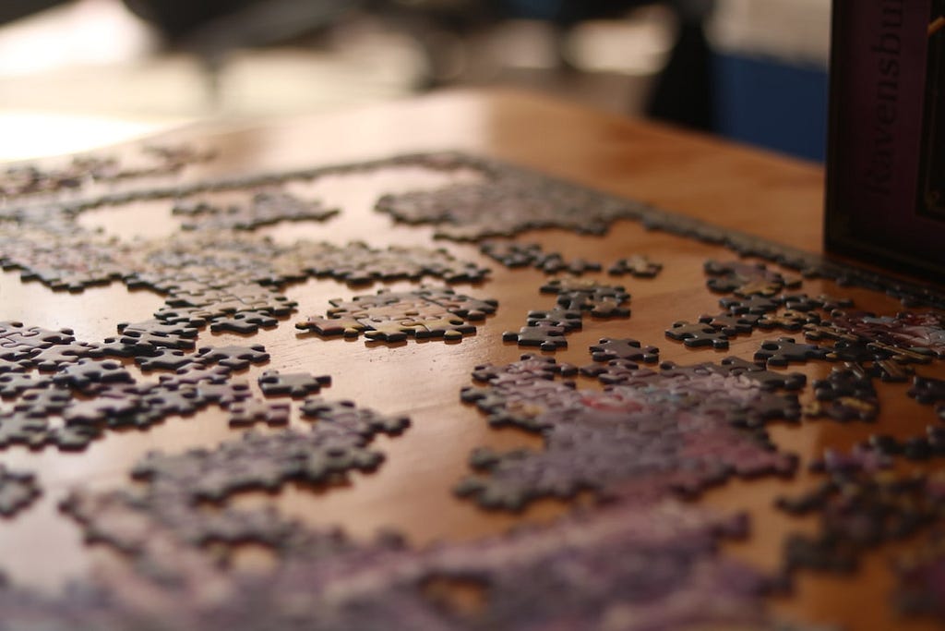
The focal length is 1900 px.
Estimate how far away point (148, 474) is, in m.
0.55
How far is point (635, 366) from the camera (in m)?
0.62
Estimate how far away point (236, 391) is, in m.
0.60
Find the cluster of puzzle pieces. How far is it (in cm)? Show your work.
Pixel: (626, 429)
Opposite edges: (472, 457), (798, 415)
Apparent size = sqrt((798 - 472)^2 + (457 - 415)^2) = 329 px
Actual size: about 9.8 cm
Distance = focal length * actual size / apparent size = 1900 * 9.8 / 329 = 56.6 cm
